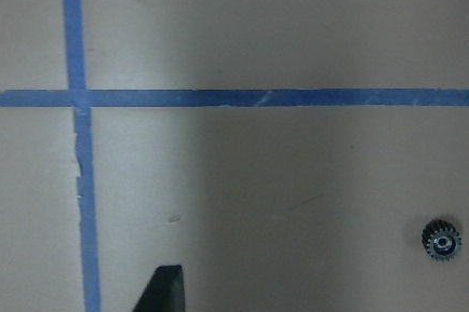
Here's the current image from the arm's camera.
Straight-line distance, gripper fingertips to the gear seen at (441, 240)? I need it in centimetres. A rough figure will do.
Something like 16 cm.
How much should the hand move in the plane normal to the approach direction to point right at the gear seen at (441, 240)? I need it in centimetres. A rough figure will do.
It's 8 cm to the right and 5 cm down.
